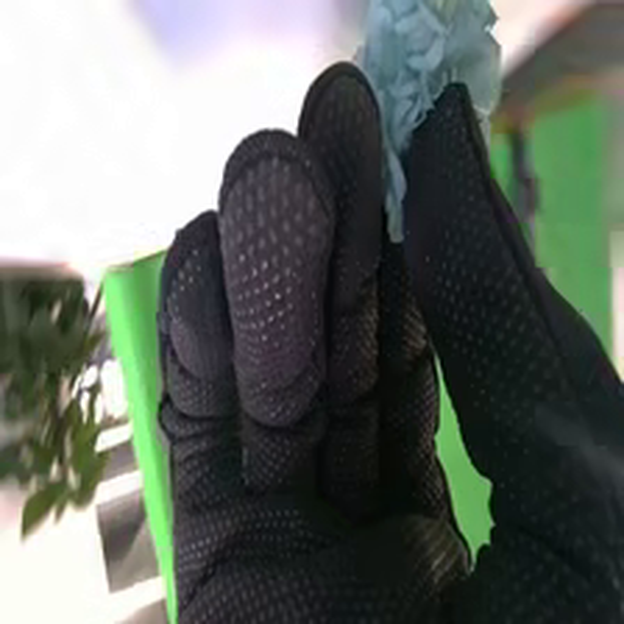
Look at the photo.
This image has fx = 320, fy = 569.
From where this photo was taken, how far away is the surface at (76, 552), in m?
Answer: 2.793 meters.
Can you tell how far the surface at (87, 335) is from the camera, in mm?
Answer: 2297 millimeters.
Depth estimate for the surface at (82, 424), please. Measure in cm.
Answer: 243.1 centimeters.
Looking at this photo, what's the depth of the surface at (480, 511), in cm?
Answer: 123.2 centimeters.
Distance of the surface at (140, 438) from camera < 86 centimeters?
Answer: No.
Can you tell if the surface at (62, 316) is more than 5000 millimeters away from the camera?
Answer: No.
